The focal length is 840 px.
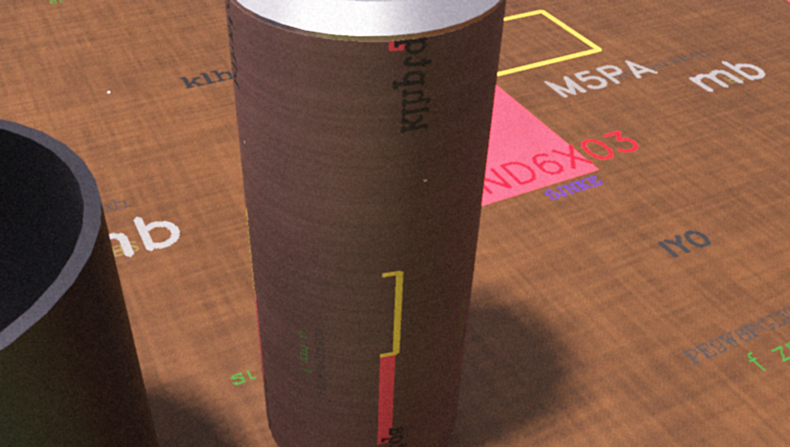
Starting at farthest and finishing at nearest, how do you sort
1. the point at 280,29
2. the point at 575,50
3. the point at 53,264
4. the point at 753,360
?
the point at 575,50, the point at 753,360, the point at 53,264, the point at 280,29

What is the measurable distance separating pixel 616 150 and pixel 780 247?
0.08 meters

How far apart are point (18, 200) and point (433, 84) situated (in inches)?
3.81

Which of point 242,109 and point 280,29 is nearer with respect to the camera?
point 280,29

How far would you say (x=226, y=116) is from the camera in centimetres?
36.1

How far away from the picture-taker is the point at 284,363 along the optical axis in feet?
0.65

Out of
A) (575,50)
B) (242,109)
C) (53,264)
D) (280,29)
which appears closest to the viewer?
(280,29)

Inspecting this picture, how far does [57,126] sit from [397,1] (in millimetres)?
255

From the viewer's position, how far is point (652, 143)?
355 millimetres

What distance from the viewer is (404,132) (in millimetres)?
151

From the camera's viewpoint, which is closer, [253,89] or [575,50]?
[253,89]

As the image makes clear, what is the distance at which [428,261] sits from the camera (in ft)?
0.57

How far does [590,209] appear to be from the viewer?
0.32m

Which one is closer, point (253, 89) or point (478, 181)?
point (253, 89)

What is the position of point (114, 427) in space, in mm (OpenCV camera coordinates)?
(-53, 38, 159)

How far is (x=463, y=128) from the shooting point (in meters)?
0.16

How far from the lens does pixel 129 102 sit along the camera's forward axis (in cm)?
36.8

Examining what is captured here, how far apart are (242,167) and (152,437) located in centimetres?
6.4

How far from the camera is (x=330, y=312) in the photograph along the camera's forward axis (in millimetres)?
178

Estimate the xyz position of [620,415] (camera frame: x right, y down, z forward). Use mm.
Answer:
(65, 55, 242)

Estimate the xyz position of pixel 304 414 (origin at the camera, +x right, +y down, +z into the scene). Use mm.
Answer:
(-22, 46, 204)

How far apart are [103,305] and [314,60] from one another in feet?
0.19

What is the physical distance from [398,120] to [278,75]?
0.073 feet
